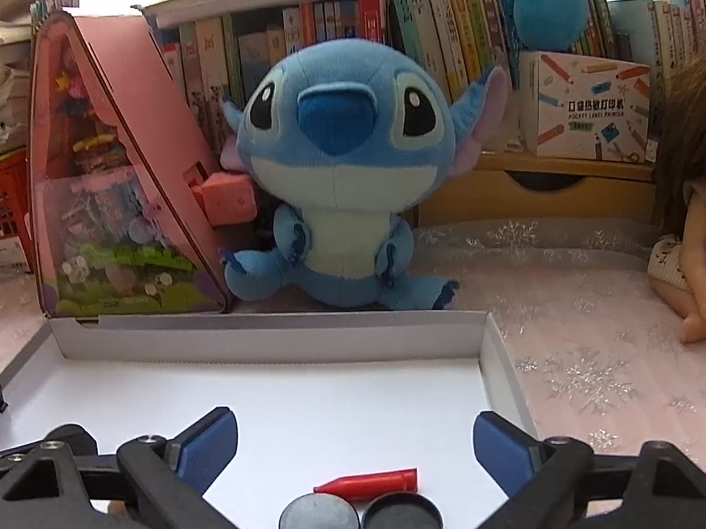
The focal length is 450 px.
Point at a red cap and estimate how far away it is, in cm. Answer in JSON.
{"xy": [369, 480], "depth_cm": 18.5}
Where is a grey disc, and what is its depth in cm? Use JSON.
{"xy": [317, 515], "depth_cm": 17.1}
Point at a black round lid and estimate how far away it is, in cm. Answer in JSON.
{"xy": [403, 515], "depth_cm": 17.4}
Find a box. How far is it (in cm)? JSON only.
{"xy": [268, 332], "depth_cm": 26.3}
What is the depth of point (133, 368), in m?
0.27
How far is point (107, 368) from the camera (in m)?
0.27
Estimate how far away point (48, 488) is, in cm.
7.0
